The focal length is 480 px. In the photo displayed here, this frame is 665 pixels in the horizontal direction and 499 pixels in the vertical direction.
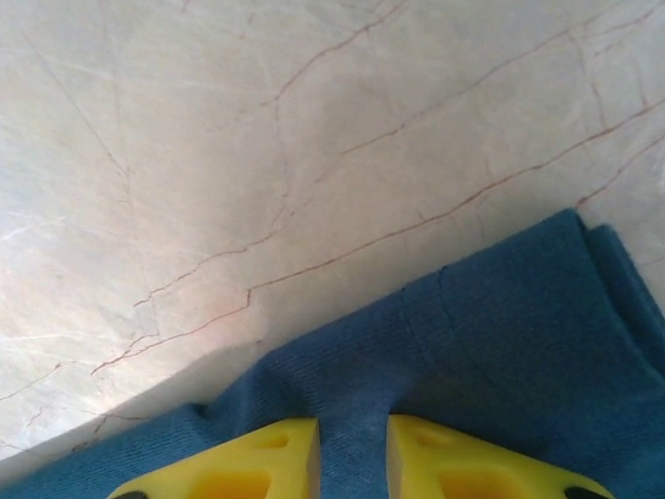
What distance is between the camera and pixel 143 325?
0.097 metres

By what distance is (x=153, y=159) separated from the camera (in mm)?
76

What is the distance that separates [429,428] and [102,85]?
75 millimetres

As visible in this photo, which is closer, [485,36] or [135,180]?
[485,36]

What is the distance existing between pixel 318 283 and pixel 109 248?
0.039 meters

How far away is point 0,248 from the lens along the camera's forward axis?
0.312 feet

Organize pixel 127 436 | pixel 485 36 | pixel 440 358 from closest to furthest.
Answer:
pixel 485 36 < pixel 440 358 < pixel 127 436

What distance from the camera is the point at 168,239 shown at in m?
0.084

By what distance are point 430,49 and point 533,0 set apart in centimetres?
1.2

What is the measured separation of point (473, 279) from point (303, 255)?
0.027m

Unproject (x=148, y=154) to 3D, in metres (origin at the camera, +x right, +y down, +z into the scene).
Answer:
(-0.029, -0.015, 0.076)

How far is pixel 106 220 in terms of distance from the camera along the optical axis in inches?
3.34

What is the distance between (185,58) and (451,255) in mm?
47

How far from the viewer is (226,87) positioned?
0.067m

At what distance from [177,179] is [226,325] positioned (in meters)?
0.030

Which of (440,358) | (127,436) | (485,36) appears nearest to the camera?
(485,36)

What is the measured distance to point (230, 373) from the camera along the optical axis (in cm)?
9.9

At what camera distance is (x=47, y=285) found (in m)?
0.098

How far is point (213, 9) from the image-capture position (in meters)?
0.062

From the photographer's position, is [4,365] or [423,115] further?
[4,365]

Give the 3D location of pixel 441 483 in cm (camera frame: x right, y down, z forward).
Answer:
(1.6, 3.4, 6.8)

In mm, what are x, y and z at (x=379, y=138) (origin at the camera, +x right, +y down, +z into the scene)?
(6, -15, 66)

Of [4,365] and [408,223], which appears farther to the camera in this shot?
[4,365]
